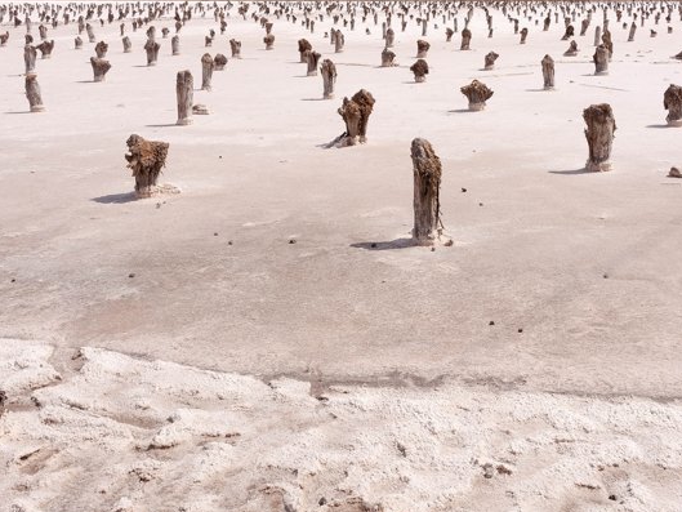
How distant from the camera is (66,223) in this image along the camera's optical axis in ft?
34.7

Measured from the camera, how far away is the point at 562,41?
43360 mm

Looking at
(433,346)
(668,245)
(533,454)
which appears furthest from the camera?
(668,245)

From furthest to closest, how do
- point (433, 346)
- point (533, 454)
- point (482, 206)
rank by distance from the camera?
point (482, 206) → point (433, 346) → point (533, 454)

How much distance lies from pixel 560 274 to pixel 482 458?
11.4ft

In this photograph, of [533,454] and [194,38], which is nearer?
[533,454]

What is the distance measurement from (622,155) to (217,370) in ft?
32.0

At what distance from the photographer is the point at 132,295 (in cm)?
787

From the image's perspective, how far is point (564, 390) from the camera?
18.7 ft

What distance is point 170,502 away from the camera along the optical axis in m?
4.65

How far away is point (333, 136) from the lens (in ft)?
54.5

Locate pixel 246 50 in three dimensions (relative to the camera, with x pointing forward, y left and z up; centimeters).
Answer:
(3985, 455, 993)

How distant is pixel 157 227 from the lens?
10.2m

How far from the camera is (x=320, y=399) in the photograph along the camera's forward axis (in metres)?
5.74

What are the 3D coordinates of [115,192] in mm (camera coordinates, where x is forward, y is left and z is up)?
(12180, 3305, 929)

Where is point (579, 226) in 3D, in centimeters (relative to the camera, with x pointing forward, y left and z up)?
(958, -280, 35)

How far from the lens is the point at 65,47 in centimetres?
4272

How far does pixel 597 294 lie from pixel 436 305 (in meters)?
1.47

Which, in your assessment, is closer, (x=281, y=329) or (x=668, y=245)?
(x=281, y=329)

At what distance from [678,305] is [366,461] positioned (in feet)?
11.8

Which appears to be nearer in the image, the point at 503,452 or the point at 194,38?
the point at 503,452

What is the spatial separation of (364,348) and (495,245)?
2.97 m

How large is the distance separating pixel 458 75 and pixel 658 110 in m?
10.2
